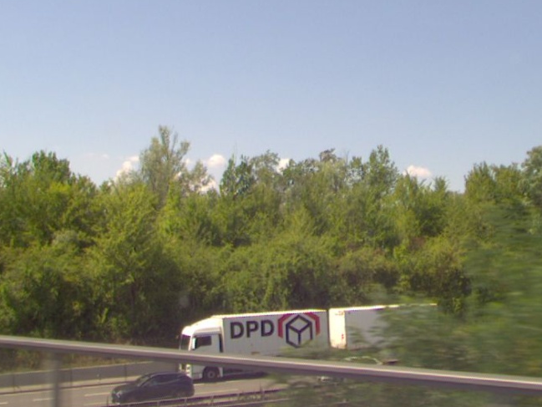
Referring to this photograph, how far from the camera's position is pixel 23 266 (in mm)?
56800

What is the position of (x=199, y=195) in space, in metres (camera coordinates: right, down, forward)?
(-6.52, -0.64, 75.58)

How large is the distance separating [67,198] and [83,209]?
4.75 ft

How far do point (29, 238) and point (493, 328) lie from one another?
183 ft

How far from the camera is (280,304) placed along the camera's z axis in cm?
6043

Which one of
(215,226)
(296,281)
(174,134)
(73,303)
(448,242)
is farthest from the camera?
(174,134)

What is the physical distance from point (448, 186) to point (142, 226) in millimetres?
32758

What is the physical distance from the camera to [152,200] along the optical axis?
6788cm

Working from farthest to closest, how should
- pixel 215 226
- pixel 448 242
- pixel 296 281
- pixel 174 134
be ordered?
pixel 174 134, pixel 448 242, pixel 215 226, pixel 296 281

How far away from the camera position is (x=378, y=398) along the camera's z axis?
946cm

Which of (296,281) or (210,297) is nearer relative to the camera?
(210,297)

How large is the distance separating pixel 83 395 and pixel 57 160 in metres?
64.7

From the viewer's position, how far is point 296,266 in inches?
2379

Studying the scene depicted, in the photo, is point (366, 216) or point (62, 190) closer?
point (62, 190)

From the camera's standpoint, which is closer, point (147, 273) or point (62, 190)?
point (147, 273)

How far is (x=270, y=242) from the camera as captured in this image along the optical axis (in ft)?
221

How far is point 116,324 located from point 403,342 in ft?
159

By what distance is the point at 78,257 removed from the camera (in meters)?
57.7

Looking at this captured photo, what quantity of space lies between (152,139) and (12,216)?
17312 millimetres

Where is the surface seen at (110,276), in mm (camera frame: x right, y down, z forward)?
(-10986, 4877, 56569)

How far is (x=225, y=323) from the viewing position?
53.2 metres

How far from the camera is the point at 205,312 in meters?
59.1

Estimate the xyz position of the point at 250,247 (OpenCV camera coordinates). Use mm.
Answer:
(-1627, 3445, 65688)
